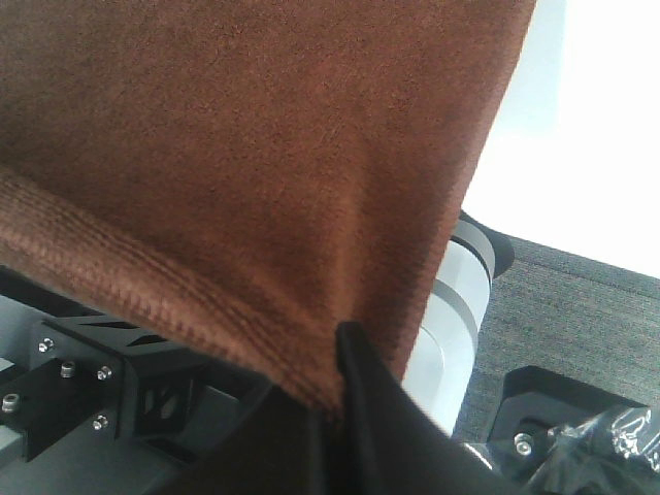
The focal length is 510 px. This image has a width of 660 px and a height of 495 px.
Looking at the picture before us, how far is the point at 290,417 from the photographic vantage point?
7.9cm

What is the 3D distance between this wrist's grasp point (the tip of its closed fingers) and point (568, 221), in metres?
0.184

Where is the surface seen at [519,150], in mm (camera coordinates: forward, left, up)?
(256, -93, 39)

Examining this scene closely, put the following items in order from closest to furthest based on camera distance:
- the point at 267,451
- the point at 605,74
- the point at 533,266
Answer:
the point at 267,451 → the point at 605,74 → the point at 533,266

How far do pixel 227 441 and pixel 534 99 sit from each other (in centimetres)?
22.7

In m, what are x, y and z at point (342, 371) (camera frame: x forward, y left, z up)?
(0.096, -0.002, -0.026)

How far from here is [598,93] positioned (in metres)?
0.238

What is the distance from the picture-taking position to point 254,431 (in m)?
0.075

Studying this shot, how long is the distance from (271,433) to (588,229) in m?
0.228

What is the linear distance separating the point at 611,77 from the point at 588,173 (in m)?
0.044

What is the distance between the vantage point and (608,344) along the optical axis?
1126 mm

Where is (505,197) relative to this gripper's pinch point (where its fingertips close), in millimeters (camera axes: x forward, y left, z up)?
(144, -90, 48)

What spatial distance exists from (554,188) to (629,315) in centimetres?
100.5

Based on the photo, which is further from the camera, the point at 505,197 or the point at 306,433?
the point at 505,197

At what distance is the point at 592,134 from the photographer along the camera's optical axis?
24.3cm

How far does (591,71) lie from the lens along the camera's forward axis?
0.775ft

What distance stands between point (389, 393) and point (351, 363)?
0.012 meters

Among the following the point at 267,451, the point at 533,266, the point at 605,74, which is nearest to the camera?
the point at 267,451

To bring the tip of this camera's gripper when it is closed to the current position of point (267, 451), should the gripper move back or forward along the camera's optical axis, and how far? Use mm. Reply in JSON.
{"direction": "back", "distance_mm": 51}

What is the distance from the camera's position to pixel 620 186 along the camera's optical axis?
0.803 feet

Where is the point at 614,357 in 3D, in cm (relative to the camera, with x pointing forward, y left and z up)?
(112.8, -61.4, -27.7)

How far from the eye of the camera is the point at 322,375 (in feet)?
0.304

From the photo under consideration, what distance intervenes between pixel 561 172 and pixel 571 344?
1037 millimetres

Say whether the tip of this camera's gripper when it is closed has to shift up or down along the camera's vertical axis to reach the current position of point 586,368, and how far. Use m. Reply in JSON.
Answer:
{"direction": "down", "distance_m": 0.278}

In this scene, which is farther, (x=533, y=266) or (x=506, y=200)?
(x=533, y=266)

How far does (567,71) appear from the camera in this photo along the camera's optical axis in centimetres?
24.0

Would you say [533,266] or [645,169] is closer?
[645,169]
